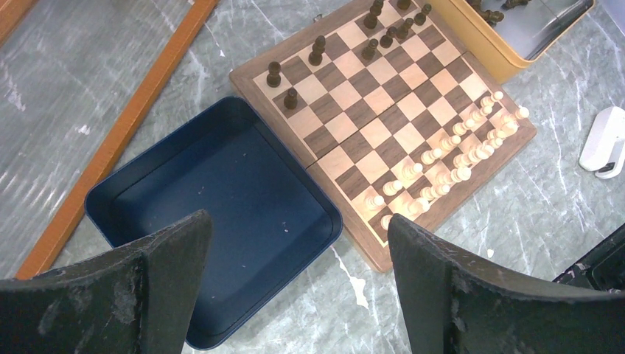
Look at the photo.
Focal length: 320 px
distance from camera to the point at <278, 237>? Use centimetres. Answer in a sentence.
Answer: The range from the camera to the point at <278, 237> is 35.8 cm.
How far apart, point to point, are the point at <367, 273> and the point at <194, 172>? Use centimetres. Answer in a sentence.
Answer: The Euclidean distance from the point at <367, 273> to the point at <194, 172> measures 23.0 cm.
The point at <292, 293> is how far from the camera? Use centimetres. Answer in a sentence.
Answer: The point at <292, 293> appears at a camera distance of 35.1 cm.
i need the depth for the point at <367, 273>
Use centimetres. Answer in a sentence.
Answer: Looking through the camera, the point at <367, 273> is about 36.9 cm away.
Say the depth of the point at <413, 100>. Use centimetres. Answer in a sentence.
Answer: Looking through the camera, the point at <413, 100> is about 39.8 cm away.
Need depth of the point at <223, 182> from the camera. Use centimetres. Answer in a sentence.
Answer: Measured from the camera, the point at <223, 182> is 36.3 cm away.
